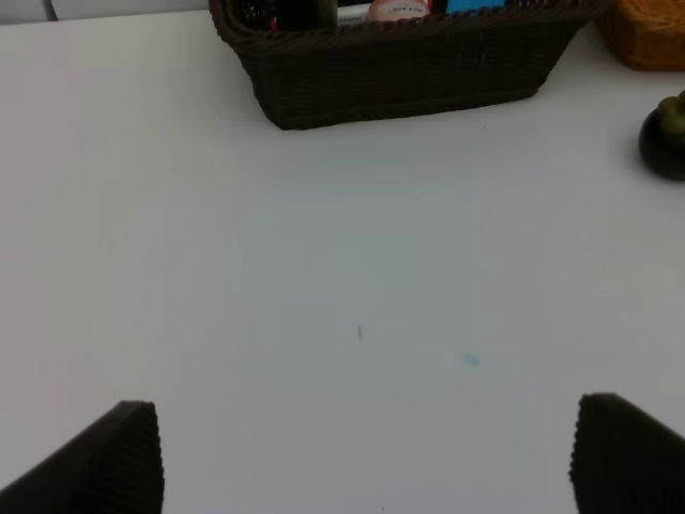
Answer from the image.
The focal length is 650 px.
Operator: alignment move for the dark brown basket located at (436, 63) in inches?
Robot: 2.5in right, then 0.8in up
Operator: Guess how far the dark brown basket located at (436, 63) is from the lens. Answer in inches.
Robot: about 19.0in
